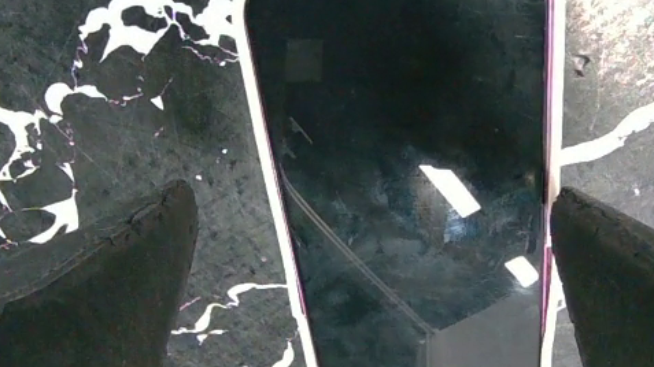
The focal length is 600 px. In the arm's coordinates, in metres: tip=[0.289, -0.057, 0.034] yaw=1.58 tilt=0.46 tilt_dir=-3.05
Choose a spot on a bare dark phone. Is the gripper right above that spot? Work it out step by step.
Bare dark phone: at (401, 37)
Going straight down, the gripper lands at: (372, 185)
Error right in the picture ≈ 0.007 m
Error up in the picture ≈ 0.040 m
Picture right, in the arm's axes = (cos(yaw), sin(yaw)) = (cos(1.58), sin(1.58)) = (-0.009, 1.000)
Picture up, in the arm's axes = (-sin(yaw), cos(yaw)) = (-1.000, -0.009)
Move = error right · picture right + error up · picture up = 0.007 · (-0.009, 1.000) + 0.040 · (-1.000, -0.009) = (-0.040, 0.007) m
Target = tip + move = (0.289, -0.057) + (-0.040, 0.007) = (0.249, -0.050) m
Distance to move = √((-0.040)² + 0.007²) = 0.041 m
Lined up (within 0.02 m)? 0.041 ≥ 0.02, so no
